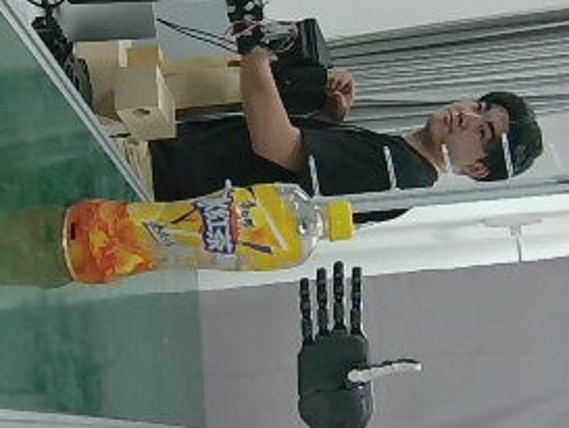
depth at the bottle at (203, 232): 2.5 ft
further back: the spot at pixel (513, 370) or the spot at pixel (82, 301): the spot at pixel (513, 370)
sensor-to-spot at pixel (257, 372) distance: 5.9 ft
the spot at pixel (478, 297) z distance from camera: 6.0 ft
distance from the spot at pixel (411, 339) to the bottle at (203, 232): 3.6 ft
